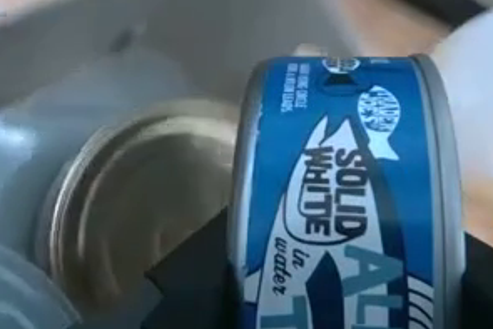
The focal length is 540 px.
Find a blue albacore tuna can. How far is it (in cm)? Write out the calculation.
Pixel: (346, 231)
Endpoints: (231, 243), (463, 243)
Size in the image = 463 − 231 = 232 px
Real size ≈ 3.4 cm
Distance = focal length × real size ÷ size in the image = 540 × 3.4 ÷ 232 = 7.9 cm
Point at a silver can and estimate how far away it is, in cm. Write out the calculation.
Pixel: (146, 181)
Endpoints: (49, 270), (228, 107)
Size in the image = √((228 − 49)² + (270 − 107)²) = 242 px
Real size ≈ 7.3 cm
Distance = focal length × real size ÷ size in the image = 540 × 7.3 ÷ 242 = 16.3 cm
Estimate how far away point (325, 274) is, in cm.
7.5
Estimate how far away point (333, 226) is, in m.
0.077
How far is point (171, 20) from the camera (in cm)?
20.5
